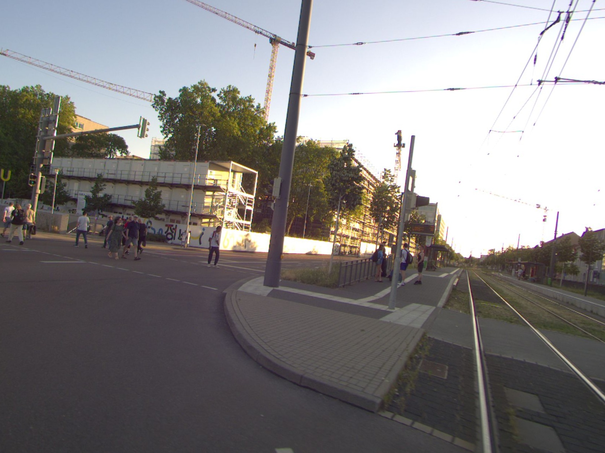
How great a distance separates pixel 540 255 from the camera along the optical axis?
5597 centimetres

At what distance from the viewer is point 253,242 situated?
40397 millimetres

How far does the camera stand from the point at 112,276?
9.67m

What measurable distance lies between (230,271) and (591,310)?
17.7m

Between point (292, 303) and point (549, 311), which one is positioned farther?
point (549, 311)

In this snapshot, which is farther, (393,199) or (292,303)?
(393,199)

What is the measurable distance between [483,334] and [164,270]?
390 inches

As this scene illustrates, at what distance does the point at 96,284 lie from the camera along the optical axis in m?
8.08

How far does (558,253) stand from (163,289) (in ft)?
168

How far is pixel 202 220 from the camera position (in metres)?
38.5

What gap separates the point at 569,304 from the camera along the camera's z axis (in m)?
22.8

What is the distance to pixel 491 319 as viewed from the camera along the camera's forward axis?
1181 cm

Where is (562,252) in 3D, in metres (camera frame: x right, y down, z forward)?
(31.13, 3.07, 46.40)

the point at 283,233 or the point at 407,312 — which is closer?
the point at 407,312

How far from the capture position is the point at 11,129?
236 feet

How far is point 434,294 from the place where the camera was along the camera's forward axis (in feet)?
48.3

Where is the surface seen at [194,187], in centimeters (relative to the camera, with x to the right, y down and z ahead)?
(-1141, -398, 3874)

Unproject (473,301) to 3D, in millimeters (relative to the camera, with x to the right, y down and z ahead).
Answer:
(7547, 3195, 16823)

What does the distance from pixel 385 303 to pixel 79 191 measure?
4940cm

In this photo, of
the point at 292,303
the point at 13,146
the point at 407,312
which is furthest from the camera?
the point at 13,146

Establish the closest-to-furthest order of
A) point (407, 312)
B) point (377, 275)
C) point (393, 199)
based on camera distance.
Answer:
point (407, 312) → point (377, 275) → point (393, 199)

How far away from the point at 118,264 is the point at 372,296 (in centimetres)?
904

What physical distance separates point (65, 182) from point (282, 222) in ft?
165
